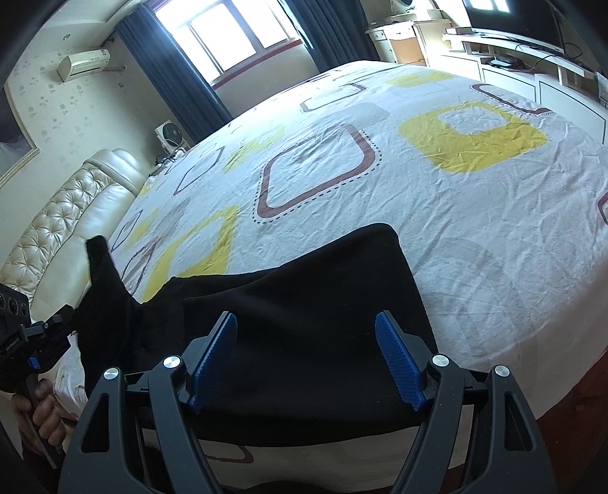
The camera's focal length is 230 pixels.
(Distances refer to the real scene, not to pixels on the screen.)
d(the point at (127, 168), the point at (444, 307)) ... 209.2 cm
the point at (281, 67) distance from viewpoint ... 228.5 cm
the point at (208, 109) range from camera ... 237.2 cm
depth at the point at (444, 307) ... 15.9 cm
depth to the point at (472, 268) ... 16.3 cm
estimated depth of the point at (127, 168) ... 135.9 cm
foreground pick, the point at (427, 305) vs the point at (358, 187) ... the point at (427, 305)
the point at (427, 305) / the point at (472, 268) distance ... 5.3 cm
